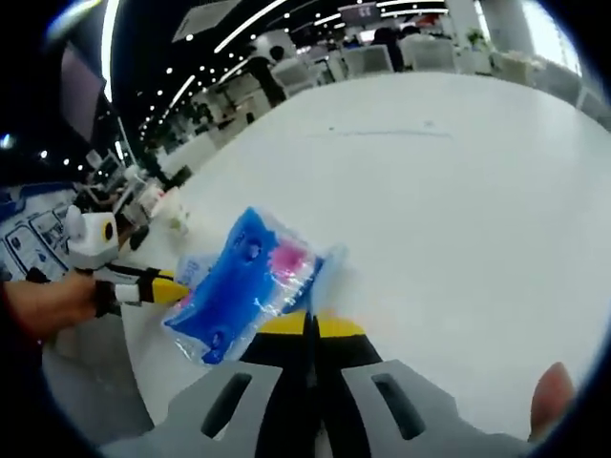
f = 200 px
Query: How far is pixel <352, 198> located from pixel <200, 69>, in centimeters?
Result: Approximately 632.0 cm.
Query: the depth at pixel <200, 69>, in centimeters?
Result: Depth: 373.3 cm.
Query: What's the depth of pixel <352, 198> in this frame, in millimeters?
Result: 223 mm from the camera.
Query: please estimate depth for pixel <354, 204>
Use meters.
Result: Maybe 0.216 m.
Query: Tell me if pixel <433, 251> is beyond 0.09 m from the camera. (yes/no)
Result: Yes.
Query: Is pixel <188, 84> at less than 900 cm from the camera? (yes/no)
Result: Yes.
